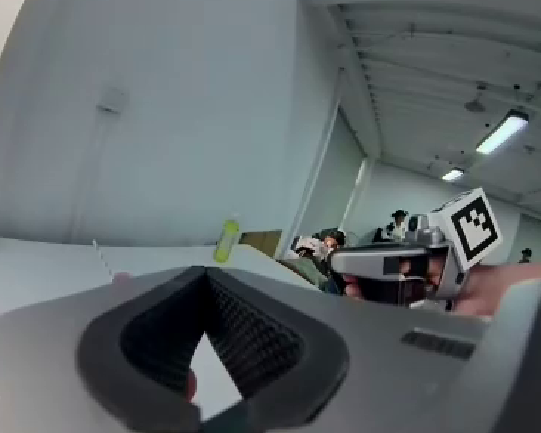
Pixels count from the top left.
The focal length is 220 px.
green bottle visible: true
white table position in the image: <28, 269>
the spot at pixel <108, 220> or the spot at pixel <138, 31> in front: the spot at pixel <138, 31>
